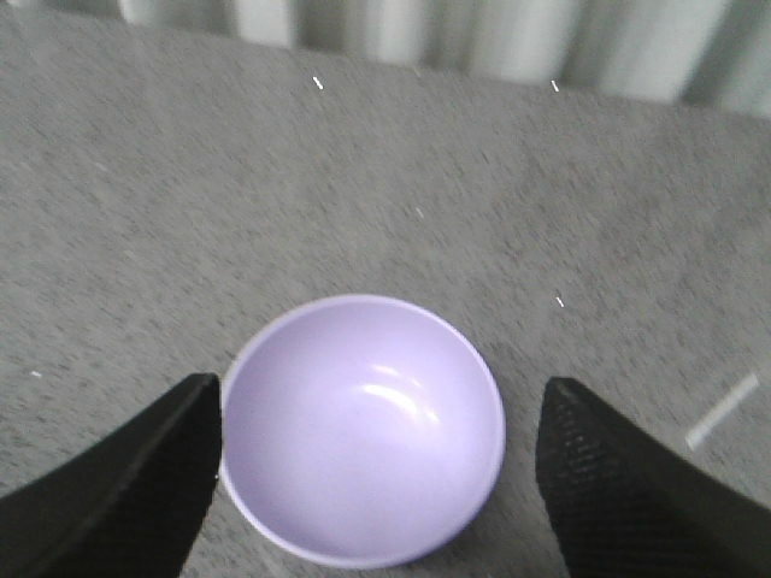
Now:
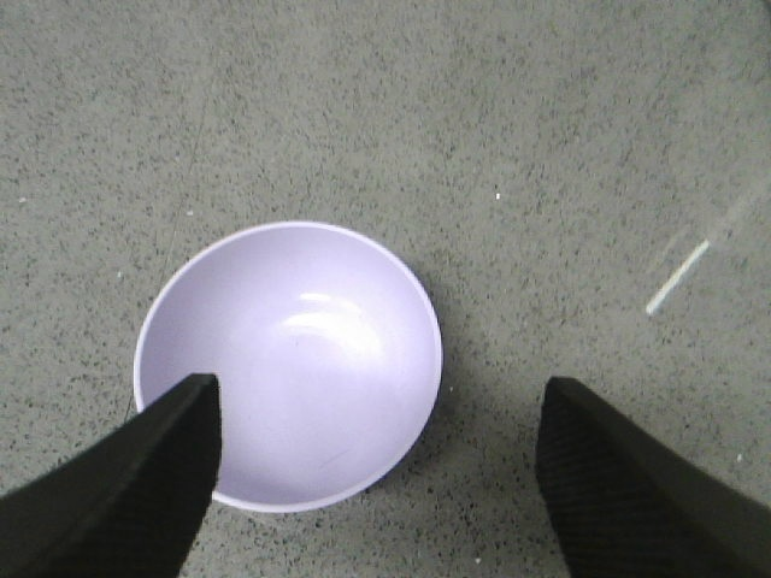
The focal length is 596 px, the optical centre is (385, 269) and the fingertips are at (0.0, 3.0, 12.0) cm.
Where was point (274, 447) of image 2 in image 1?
[330, 508]
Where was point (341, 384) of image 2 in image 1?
[397, 458]
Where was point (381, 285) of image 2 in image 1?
[448, 365]
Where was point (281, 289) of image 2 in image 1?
[353, 359]
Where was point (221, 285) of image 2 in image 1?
[301, 347]
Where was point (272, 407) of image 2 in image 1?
[332, 471]
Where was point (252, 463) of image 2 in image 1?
[307, 519]
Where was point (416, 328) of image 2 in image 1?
[477, 411]
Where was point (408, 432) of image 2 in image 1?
[457, 512]
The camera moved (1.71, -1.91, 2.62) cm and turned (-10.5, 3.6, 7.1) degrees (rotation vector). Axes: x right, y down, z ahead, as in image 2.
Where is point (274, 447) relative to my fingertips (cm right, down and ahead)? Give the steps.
In image 1: (330, 508)
Lens distortion: small
Without the rotation = (330, 508) rotated by (10.5, -3.6, -7.1) degrees = (318, 397)
Shift in y = 397 − 447 = -50 px
Pixels from centre = 397 − 269 = 128 px
Depth = (focal length × move down − pixels from centre × move ahead) / shift = (596 × (-1.91) − 128 × 2.62) / (-50) = (-1138.36 − 335.36) / (-50) = -1473.72 / (-50) = 29.5 cm
Right of the camera = (x − centre x) × depth / focal length = (274 − 385) × 29.5 / 596 = -5.5 cm
Down from the camera = (y − centre y) × depth / focal length = (447 − 269) × 29.5 / 596 = 8.8 cm
From the fingertips = (right, down, depth) − fingertips = (-5.5, 8.8, 29.5) − (0.0, 3.0, 12.0) = (-5.5, 5.8, 17.5) cm
Is that point where the fingertips would close? no
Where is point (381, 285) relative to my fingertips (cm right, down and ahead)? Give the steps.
In image 1: (448, 365)
Lens distortion: small
Without the rotation = (448, 365) rotated by (10.5, -3.6, -7.1) degrees = (414, 249)
Shift in y = 249 − 285 = -36 px
Pixels from centre = 249 − 269 = -20 px
Depth = (focal length × move down − pixels from centre × move ahead) / shift = (596 × (-1.91) − (-20) × 2.62) / (-36) = (-1138.36 − (-52.4)) / (-36) = -1085.96 / (-36) = 30.2 cm
Right of the camera = (x − centre x) × depth / focal length = (381 − 385) × 30.2 / 596 = -0.2 cm
Down from the camera = (y − centre y) × depth / focal length = (285 − 269) × 30.2 / 596 = 0.8 cm
From the fingertips = (right, down, depth) − fingertips = (-0.2, 0.8, 30.2) − (0.0, 3.0, 12.0) = (-0.2, -2.2, 18.2) cm
Is that point where the fingertips would close? no
